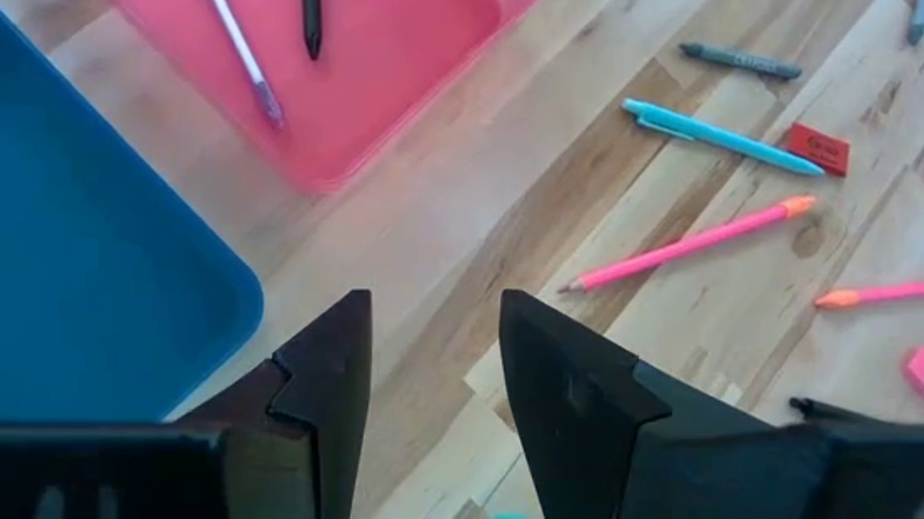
(1) Seen from the wrist camera, if the gripper carried a box over to the red eraser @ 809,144, which way would the gripper move, left or right?
Solution: Right
(2) From the wrist camera's view, if the gripper slides left, is it moving away from or toward the grey crayon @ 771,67?
Solution: Away from
(3) If we cropped this photo down to only its left half, would the red eraser still be in it?
Solution: No
(4) If the blue bin @ 60,301 were pushed directly away from the centre of the photo, which way would it move in the image, left or right?
Solution: Left
